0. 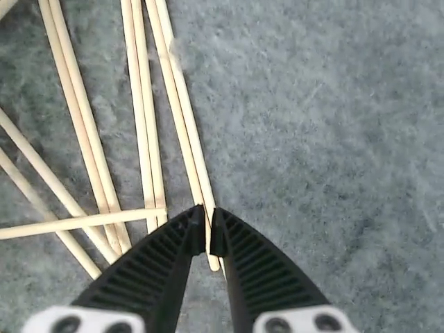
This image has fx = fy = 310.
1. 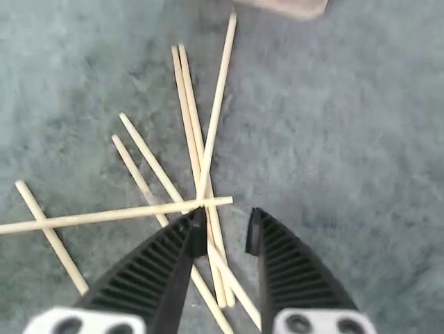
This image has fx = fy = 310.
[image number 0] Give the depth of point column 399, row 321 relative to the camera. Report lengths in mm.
190mm

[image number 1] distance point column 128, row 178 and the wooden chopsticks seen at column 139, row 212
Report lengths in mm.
26mm

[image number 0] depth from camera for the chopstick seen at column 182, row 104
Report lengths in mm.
181mm

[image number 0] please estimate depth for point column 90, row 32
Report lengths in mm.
183mm

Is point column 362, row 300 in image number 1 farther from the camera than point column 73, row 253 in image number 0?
yes

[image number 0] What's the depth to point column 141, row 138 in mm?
179mm

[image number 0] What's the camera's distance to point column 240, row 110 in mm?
188mm

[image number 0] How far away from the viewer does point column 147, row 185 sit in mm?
180mm

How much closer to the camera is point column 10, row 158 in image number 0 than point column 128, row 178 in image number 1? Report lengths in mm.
44mm

